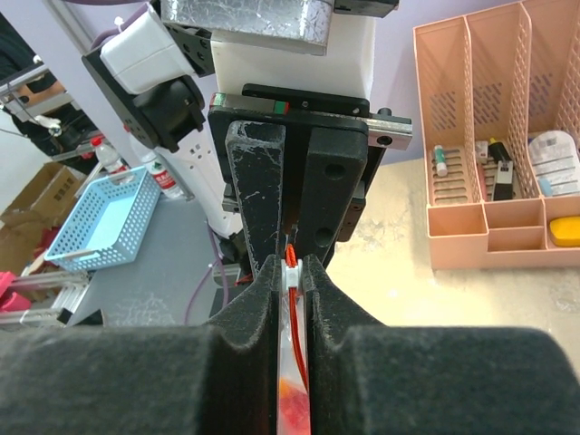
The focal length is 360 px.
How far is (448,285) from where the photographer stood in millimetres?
576

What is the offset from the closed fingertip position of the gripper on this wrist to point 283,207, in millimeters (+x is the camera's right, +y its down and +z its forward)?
(-4, -22, 7)

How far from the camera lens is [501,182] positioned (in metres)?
0.609

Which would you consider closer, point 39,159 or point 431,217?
point 431,217

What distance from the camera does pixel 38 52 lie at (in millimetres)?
852

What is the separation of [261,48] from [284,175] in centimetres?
4.8

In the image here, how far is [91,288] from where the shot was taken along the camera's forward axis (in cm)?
86.4

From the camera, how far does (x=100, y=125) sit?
1.105 metres

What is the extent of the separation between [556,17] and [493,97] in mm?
147

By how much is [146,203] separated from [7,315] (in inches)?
16.26

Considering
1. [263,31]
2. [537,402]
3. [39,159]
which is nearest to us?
[537,402]

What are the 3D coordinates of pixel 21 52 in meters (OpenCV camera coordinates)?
(-1.119, -0.693, 1.432)

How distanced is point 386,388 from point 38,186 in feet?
10.864

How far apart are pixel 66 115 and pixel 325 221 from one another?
1818 mm

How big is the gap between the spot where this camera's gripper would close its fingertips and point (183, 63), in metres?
0.229

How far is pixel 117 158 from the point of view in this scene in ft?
4.006

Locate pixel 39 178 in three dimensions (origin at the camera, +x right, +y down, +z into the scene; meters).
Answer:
(-1.961, -0.338, 2.685)

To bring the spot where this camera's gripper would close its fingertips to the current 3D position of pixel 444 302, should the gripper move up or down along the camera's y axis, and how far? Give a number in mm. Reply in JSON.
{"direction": "down", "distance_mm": 110}

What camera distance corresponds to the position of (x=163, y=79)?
34.0cm

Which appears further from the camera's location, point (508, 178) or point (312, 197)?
point (508, 178)

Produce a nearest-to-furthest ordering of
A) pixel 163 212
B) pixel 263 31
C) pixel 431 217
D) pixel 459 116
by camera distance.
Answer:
pixel 263 31 < pixel 431 217 < pixel 459 116 < pixel 163 212

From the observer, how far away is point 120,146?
3.864ft

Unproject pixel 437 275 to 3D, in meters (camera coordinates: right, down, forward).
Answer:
(0.237, 0.088, 0.595)

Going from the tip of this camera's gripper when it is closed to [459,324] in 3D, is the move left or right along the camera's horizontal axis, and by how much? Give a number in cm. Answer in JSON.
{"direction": "right", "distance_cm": 24.7}

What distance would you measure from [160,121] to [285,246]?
1.101ft

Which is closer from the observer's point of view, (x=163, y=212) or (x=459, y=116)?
(x=459, y=116)

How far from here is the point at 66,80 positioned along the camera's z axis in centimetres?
92.6
